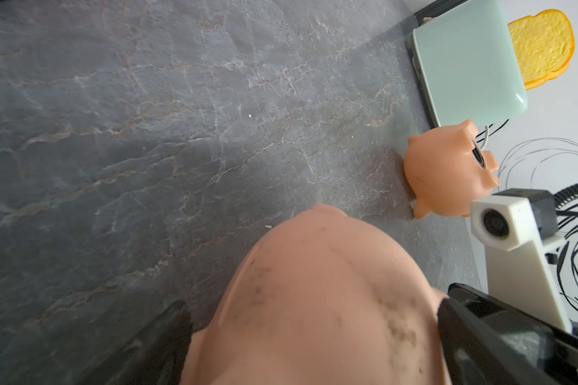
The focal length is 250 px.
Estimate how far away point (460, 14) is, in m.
0.476
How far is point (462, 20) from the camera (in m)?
0.472
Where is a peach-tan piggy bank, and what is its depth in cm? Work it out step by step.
Location: (446, 174)
Edge pixels: (442, 127), (462, 215)
Apparent span = sqrt((462 - 442)^2 + (215 - 127)^2) = 90 px
Physical span: about 11.0 cm
Depth = focal length * physical span / apparent span = 250 * 11.0 / 90 = 30.6 cm
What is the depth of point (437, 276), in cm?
39.6
